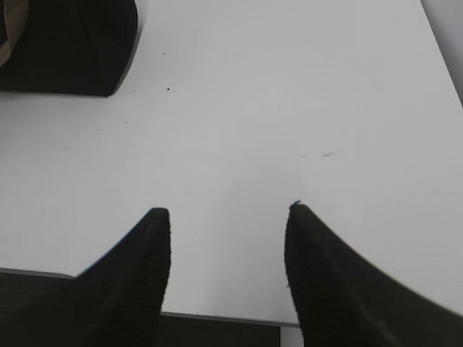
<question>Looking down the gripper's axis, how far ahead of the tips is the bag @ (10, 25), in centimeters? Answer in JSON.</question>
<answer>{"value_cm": 25.6}</answer>
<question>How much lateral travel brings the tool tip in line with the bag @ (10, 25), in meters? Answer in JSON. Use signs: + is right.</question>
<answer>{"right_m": -0.196}</answer>
